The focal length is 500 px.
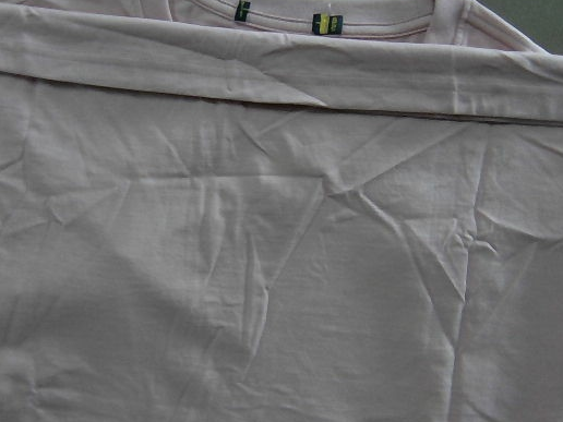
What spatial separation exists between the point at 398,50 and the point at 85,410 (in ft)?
0.946

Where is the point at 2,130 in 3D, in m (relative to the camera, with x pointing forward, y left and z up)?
(0.305, 0.172, 0.050)

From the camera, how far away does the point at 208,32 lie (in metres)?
0.299

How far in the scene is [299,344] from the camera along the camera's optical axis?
0.304m

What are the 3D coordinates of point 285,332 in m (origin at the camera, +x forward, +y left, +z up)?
(0.304, -0.002, -0.073)

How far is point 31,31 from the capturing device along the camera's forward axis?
302 mm

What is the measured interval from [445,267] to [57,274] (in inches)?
9.26

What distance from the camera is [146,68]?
0.301 metres

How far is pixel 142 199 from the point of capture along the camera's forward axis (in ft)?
0.998

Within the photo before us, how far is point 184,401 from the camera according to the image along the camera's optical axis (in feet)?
1.006

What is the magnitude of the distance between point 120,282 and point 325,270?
125mm

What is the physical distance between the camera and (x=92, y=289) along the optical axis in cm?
30.7

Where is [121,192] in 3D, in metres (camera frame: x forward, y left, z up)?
(0.305, 0.098, 0.011)

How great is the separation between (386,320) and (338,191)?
0.082m

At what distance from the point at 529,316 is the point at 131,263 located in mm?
239

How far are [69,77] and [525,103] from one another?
10.63 inches

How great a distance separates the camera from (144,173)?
0.997 ft

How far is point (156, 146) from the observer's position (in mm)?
303
